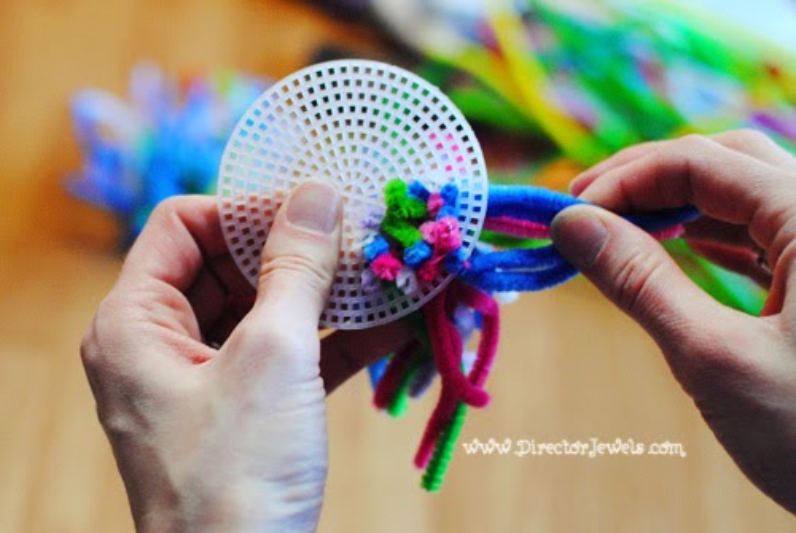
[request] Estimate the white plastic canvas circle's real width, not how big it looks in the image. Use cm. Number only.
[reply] 7.6
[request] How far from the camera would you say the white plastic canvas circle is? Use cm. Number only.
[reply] 35.3
